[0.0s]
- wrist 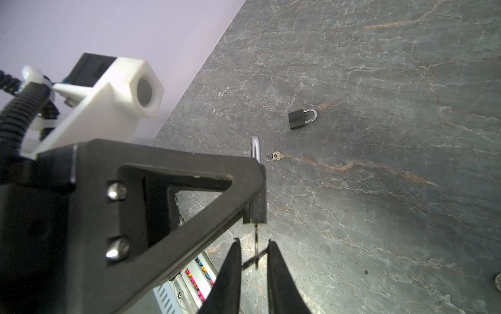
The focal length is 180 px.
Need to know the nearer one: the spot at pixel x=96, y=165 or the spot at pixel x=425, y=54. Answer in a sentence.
Looking at the spot at pixel x=96, y=165 and the spot at pixel x=425, y=54, what sits nearer the lens is the spot at pixel x=96, y=165.
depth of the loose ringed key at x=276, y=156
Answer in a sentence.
The photo places the loose ringed key at x=276, y=156 at a depth of 0.335 m.
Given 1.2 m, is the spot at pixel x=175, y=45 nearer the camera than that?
yes
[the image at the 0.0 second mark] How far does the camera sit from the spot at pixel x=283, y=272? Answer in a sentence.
The spot at pixel x=283, y=272 is at a depth of 0.070 m.
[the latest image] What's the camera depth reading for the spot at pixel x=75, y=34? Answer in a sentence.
The estimated depth of the spot at pixel x=75, y=34 from the camera is 0.385 m.
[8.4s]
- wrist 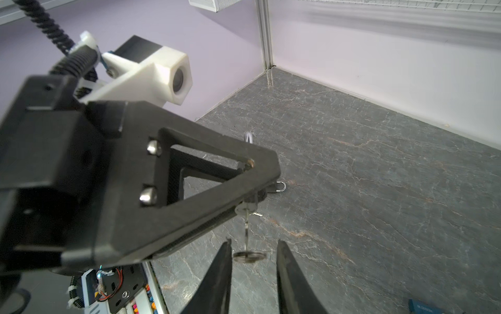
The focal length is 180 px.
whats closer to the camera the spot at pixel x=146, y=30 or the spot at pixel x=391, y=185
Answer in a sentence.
From the camera's viewpoint, the closer of the spot at pixel x=146, y=30 and the spot at pixel x=391, y=185 is the spot at pixel x=391, y=185.
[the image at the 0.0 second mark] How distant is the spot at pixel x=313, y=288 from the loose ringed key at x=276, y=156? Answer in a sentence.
Measured in 3D, the distance from the loose ringed key at x=276, y=156 to the spot at pixel x=313, y=288 is 0.196 m.
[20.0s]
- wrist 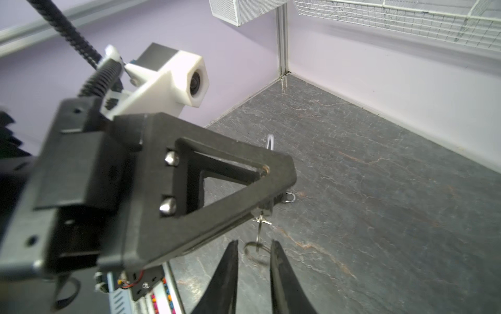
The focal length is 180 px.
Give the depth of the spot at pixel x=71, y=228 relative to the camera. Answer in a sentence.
The range from the camera to the spot at pixel x=71, y=228 is 0.062 m.
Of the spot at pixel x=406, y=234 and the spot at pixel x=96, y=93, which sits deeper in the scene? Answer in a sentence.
Depth comparison of the spot at pixel x=406, y=234 and the spot at pixel x=96, y=93: the farther is the spot at pixel x=406, y=234.
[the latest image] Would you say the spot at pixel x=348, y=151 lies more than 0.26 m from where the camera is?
yes
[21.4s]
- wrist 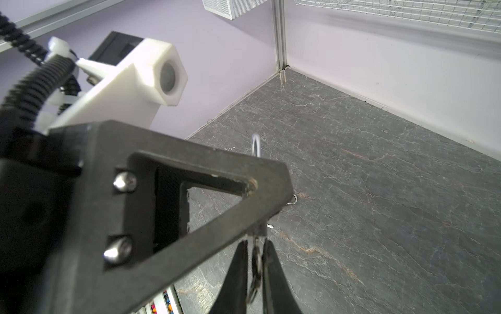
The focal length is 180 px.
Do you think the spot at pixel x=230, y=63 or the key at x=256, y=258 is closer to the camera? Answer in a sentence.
Between the spot at pixel x=230, y=63 and the key at x=256, y=258, the one closer to the camera is the key at x=256, y=258.
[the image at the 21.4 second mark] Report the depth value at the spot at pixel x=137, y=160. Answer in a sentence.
The z-distance from the camera to the spot at pixel x=137, y=160 is 0.069 m.
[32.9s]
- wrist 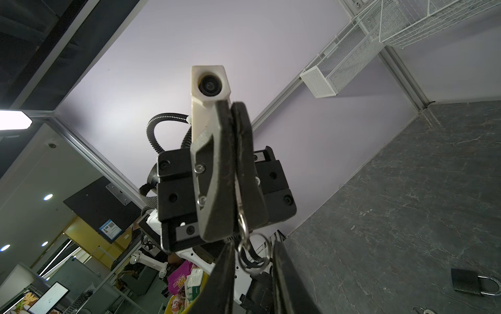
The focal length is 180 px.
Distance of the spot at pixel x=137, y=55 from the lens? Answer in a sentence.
The spot at pixel x=137, y=55 sits 0.618 m from the camera.
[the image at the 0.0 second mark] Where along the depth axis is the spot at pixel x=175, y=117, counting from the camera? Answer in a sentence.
Along the camera's viewing axis, the spot at pixel x=175, y=117 is 0.536 m out.
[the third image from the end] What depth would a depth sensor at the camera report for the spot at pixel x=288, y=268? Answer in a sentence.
From where the picture was taken, the spot at pixel x=288, y=268 is about 0.068 m away.
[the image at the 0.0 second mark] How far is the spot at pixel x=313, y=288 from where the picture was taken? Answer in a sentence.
The range from the camera to the spot at pixel x=313, y=288 is 0.244 m.
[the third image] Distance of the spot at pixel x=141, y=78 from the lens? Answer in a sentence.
Measured from the camera, the spot at pixel x=141, y=78 is 0.127 m away.
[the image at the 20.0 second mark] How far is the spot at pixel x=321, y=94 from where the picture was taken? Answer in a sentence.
Measured from the camera, the spot at pixel x=321, y=94 is 0.671 m away.
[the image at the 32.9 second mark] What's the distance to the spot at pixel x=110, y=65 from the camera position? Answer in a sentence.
The spot at pixel x=110, y=65 is at a depth of 0.621 m.
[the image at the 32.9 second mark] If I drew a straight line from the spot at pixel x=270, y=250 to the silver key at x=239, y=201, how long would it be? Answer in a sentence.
In the real scene, the spot at pixel x=270, y=250 and the silver key at x=239, y=201 are separated by 0.039 m, point to point.
